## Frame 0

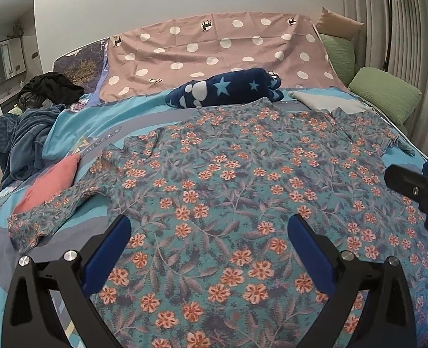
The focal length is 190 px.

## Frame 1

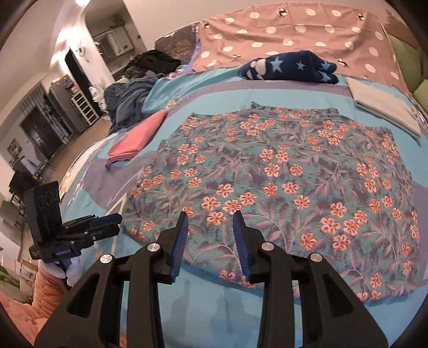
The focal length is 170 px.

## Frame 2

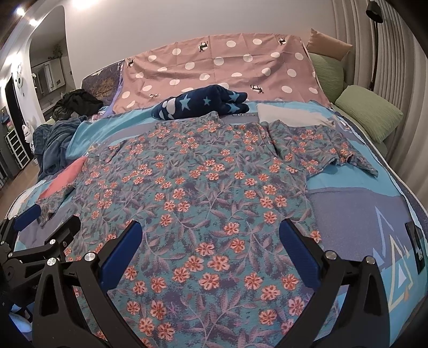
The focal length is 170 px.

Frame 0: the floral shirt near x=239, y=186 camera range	10 inches
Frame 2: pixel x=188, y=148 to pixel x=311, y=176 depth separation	4 inches
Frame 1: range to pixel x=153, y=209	9 inches
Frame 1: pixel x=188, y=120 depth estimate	14 inches
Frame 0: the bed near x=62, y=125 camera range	24 inches
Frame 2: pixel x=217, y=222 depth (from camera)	8 inches
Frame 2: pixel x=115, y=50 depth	38 inches
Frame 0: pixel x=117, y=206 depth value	9 inches
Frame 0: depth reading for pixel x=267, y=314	5 inches
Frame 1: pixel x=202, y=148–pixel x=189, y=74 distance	30 inches
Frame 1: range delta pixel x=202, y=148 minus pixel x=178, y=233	8 inches
